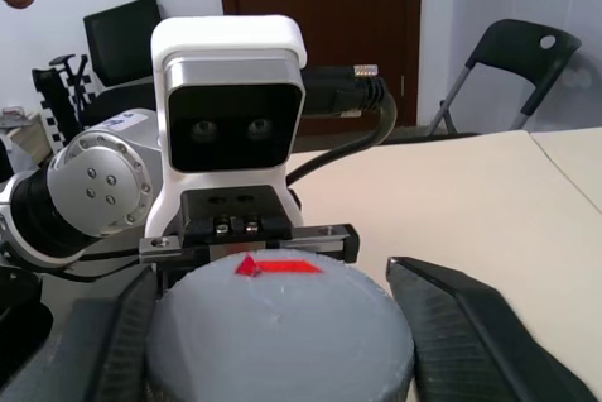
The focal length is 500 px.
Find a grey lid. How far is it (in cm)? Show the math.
Position in the image: (282, 372)
Opposite edges: (148, 360), (412, 360)
Size in pixels = 412 − 148 = 264 px
True size ≈ 4.3 cm
Depth = focal length × true size ÷ size in pixels = 500 × 4.3 ÷ 264 = 8.1 cm
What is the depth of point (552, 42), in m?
1.046
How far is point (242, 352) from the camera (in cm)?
8.2
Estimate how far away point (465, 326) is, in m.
0.071
